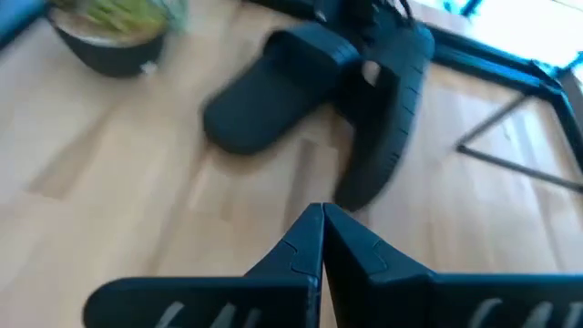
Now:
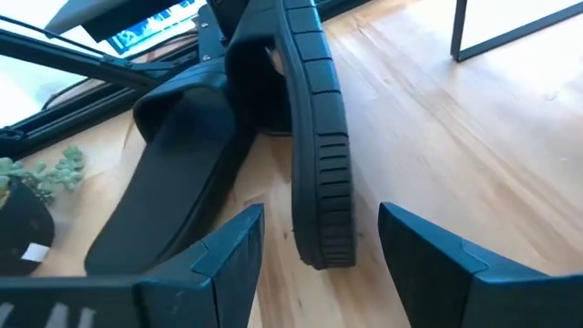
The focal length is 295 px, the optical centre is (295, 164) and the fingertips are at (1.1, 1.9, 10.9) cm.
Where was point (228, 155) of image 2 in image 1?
[307, 107]
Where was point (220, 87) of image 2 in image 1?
[340, 66]
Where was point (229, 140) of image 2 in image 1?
[314, 99]
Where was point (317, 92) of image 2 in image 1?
[400, 133]
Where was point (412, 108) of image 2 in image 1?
[420, 160]
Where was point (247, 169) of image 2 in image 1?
[310, 119]
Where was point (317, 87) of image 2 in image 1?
[402, 127]
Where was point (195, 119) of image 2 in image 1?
[301, 63]
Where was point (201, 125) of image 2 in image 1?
[303, 71]
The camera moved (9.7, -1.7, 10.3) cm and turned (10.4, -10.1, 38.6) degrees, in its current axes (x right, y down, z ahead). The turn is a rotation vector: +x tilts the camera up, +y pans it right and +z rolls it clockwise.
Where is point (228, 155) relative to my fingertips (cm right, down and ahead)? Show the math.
Match in image 1: (307, 107)
Lens distortion: small
With the camera's turn undone = (307, 107) rotated by (-10.4, 10.1, -38.6) degrees = (334, 145)
Shift in x = 334 - 228 = 106 px
Pixels from centre = 334 - 295 = 39 px
Depth = (focal length × move right - pixels from centre × move ahead) / shift = (295 × 9.7 - 39 × 10.3) / 106 = (2861.5 - 401.7) / 106 = 2459.8 / 106 = 23.2 cm
Right of the camera = (x - centre x) × depth / focal length = (228 - 295) × 23.2 / 295 = -5.3 cm
Down from the camera = (y - centre y) × depth / focal length = (155 - 164) × 23.2 / 295 = -0.7 cm
From the fingertips = (right, down, depth) - fingertips = (-5.3, -0.7, 23.2) - (1.1, 1.9, 10.9) = (-6.4, -2.6, 12.3) cm
Between the fingers? no
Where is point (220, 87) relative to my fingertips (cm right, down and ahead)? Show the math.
Match in image 1: (340, 66)
Lens distortion: small
With the camera's turn undone = (340, 66) rotated by (-10.4, 10.1, -38.6) degrees = (334, 95)
Shift in x = 334 - 220 = 114 px
Pixels from centre = 334 - 295 = 39 px
Depth = (focal length × move right - pixels from centre × move ahead) / shift = (295 × 9.7 - 39 × 10.3) / 114 = (2861.5 - 401.7) / 114 = 2459.8 / 114 = 21.6 cm
Right of the camera = (x - centre x) × depth / focal length = (220 - 295) × 21.6 / 295 = -5.5 cm
Down from the camera = (y - centre y) × depth / focal length = (87 - 164) × 21.6 / 295 = -5.6 cm
From the fingertips = (right, down, depth) - fingertips = (-5.5, -5.6, 21.6) - (1.1, 1.9, 10.9) = (-6.6, -7.5, 10.7) cm
Between the fingers? no
